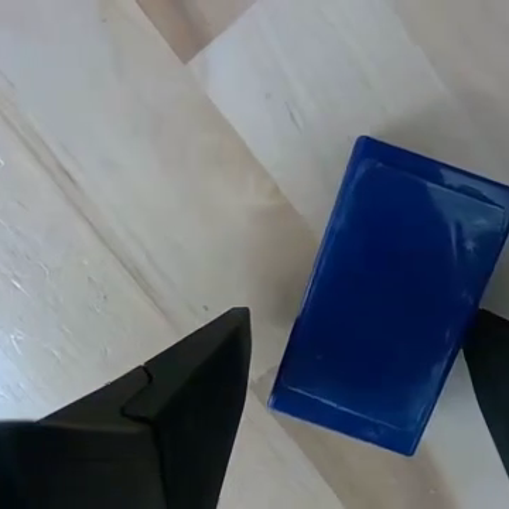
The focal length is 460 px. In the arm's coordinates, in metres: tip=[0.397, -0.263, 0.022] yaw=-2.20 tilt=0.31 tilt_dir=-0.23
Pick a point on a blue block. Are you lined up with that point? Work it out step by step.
Blue block: pixel (400, 294)
Where the gripper would land: (359, 338)
Offset right in the image: about 0.009 m
Offset up in the image: about 0.014 m
Image right, in the arm's axes = (cos(yaw), sin(yaw)) = (cos(-2.20), sin(-2.20)) = (-0.589, -0.808)
Image up, in the arm's axes = (-sin(yaw), cos(yaw)) = (0.808, -0.589)
Move = offset right * image right + offset up * image up = 0.009 * (-0.589, -0.808) + 0.014 * (0.808, -0.589) = (0.006, -0.016) m
Goal = tip + move = (0.397, -0.263) + (0.006, -0.016) = (0.403, -0.279) m
Length of the move = sqrt(0.006^2 + (-0.016)^2) = 0.017 m
Lined up (within 0.02 m)? 0.017 < 0.02, so yes
